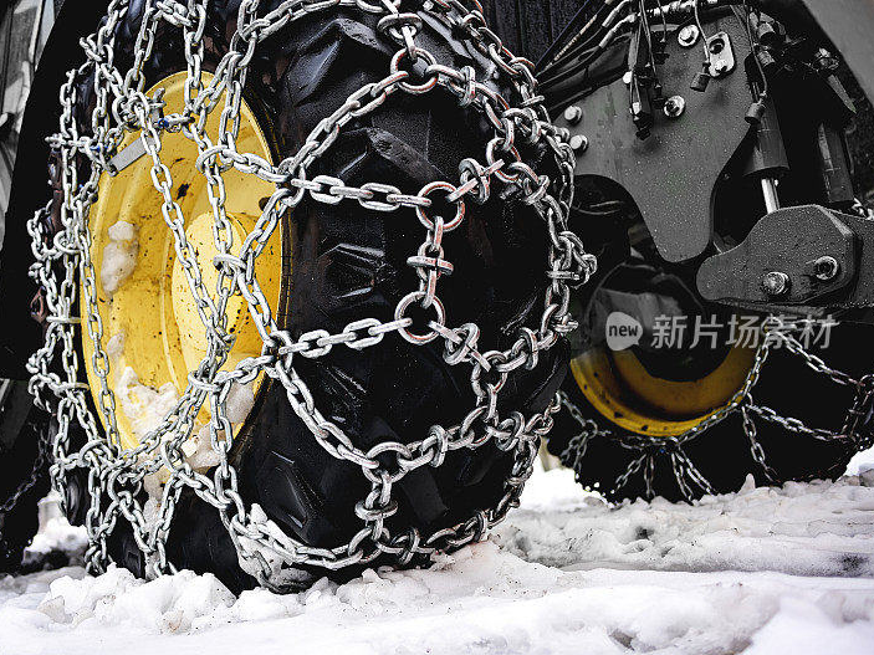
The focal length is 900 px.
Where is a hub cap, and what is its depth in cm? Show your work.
Position in the image: (159, 279)
Edge pixels: (133, 446), (204, 77)
Span in pixels = sqrt((204 - 133)^2 + (446 - 77)^2) = 376 px
Actual span: about 64.0 cm
Depth = focal length * actual span / span in pixels = 900 * 64.0 / 376 = 153.2 cm
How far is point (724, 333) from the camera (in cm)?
188.0
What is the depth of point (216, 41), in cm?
127.4
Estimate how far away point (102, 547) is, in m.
1.437
